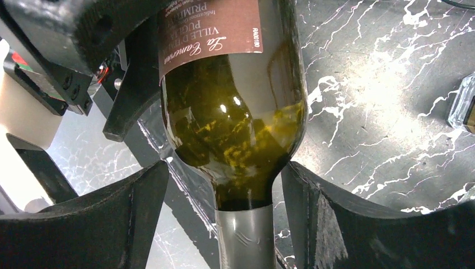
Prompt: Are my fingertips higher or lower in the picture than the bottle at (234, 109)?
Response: lower

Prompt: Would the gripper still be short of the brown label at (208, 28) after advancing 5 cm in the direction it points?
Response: no

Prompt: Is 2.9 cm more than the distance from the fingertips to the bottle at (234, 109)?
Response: no

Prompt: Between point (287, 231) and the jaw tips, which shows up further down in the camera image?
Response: point (287, 231)

